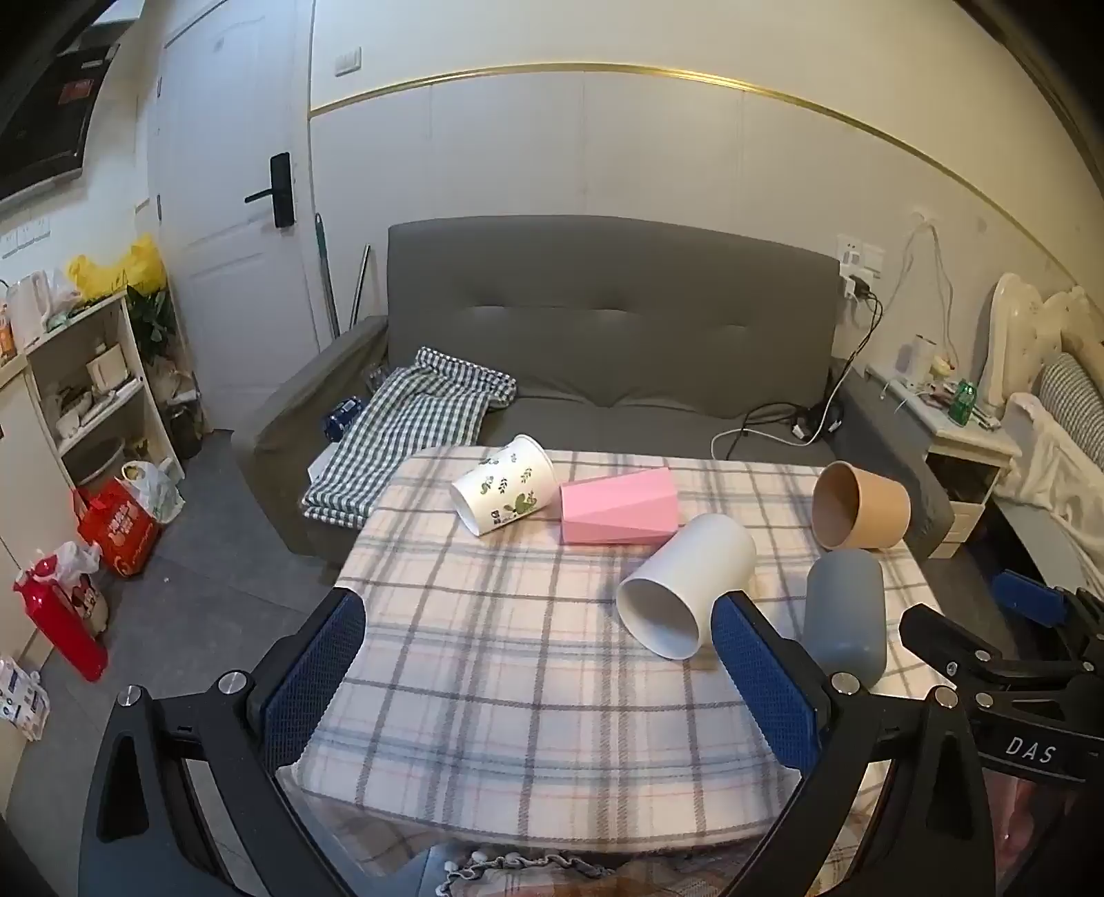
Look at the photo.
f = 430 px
If the brown paper cup located at (860, 506) were pushed toward the right edge of the photo, would it get horizontally farther from the pink faceted cup located at (618, 506)? Format: JSON -> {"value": "yes"}
If the camera's far clipping plane were pulled steadily inward, which of the pink faceted cup located at (618, 506) or the grey cup located at (845, 615) would get clipped first? Format: JSON -> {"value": "the pink faceted cup"}
A robot computes the horizontal offset from the brown paper cup located at (860, 506) to the plain white cup located at (683, 586) in image pixels, with x increasing rightward. Is that offset positive or negative? Format: JSON -> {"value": "negative"}
Would a gripper starting at the left edge of the image have less or more risk of hitting the grey cup located at (845, 615) than one at the right edge? Format: JSON -> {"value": "less"}
